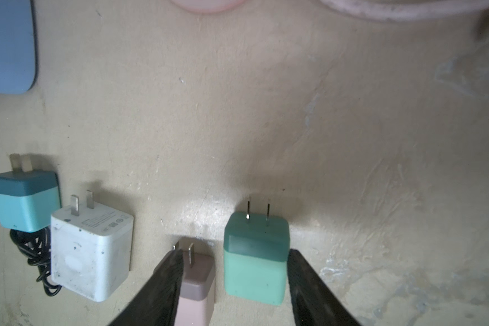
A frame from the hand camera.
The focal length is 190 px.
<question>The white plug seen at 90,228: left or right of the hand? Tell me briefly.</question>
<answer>To grasp the white plug seen at 90,228, the jaws have to slide left.</answer>
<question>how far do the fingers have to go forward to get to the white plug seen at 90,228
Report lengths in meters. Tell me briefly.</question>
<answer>The axial distance from the jaws to the white plug seen at 90,228 is 0.039 meters.</answer>
